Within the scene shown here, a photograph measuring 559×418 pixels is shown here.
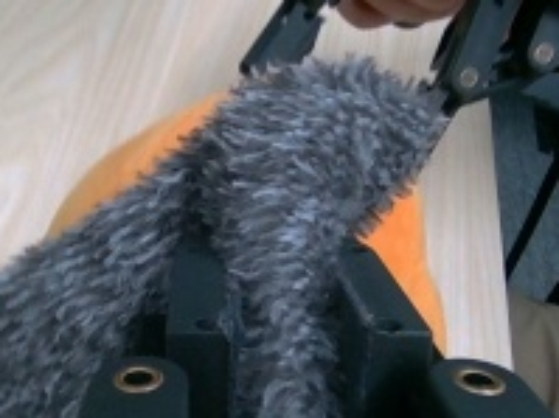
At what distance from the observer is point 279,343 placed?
84mm

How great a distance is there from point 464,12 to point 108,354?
146 mm

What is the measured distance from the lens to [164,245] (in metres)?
0.10

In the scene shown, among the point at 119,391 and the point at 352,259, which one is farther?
the point at 352,259

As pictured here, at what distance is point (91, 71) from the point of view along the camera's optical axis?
0.32 meters

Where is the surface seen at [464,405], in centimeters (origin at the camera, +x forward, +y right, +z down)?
(6.9, 2.0, 2.2)

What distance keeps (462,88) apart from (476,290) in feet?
0.46

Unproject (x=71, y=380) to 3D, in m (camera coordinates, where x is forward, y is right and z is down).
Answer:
(0.090, -0.032, 0.026)

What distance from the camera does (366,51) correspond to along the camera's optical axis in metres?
0.39

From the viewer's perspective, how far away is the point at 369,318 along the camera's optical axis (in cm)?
8.0

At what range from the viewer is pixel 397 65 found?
0.39m

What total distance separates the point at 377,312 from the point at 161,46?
0.29 m

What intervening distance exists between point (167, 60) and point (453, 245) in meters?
0.18

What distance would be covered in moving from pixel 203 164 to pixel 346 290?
0.04 metres

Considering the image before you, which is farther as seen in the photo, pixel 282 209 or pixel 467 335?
pixel 467 335

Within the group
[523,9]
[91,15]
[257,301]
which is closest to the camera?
[257,301]

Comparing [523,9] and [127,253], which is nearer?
[127,253]

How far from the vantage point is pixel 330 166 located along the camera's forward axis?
3.92 inches

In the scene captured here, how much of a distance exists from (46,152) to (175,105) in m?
0.07

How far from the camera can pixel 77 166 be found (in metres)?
0.28

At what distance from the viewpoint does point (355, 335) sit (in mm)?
82

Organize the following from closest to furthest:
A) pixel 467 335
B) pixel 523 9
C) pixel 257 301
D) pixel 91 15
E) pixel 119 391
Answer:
pixel 119 391 → pixel 257 301 → pixel 523 9 → pixel 467 335 → pixel 91 15

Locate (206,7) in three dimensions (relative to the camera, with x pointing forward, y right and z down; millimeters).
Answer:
(378, -46, -124)
